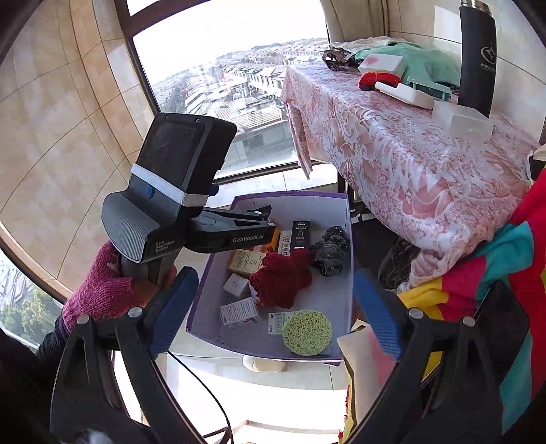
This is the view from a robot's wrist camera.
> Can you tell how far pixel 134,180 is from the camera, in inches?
Approximately 5.8 in.
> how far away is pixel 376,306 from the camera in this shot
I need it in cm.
Pixel 376,306 sits about 8.0 cm away.
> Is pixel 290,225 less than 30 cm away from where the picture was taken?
No
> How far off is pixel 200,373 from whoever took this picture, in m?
Estimated at 0.622 m.
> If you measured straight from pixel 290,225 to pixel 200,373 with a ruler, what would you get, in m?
0.725 m or so.
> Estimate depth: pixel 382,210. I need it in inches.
8.1 in or so.
